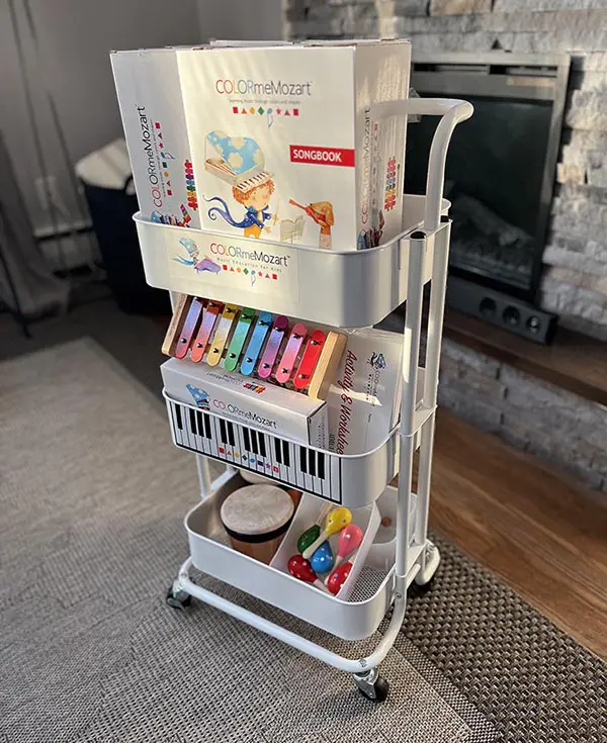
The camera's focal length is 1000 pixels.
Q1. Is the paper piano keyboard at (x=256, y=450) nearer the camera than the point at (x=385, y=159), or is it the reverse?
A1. The point at (x=385, y=159)

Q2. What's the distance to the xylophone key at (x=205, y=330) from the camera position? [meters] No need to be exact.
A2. 1.5m

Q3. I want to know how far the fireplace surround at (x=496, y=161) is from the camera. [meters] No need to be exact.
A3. 2.2m

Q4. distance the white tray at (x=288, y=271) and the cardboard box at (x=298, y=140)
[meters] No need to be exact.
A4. 0.2m

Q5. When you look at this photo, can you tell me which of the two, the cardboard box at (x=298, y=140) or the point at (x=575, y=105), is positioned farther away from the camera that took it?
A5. The point at (x=575, y=105)

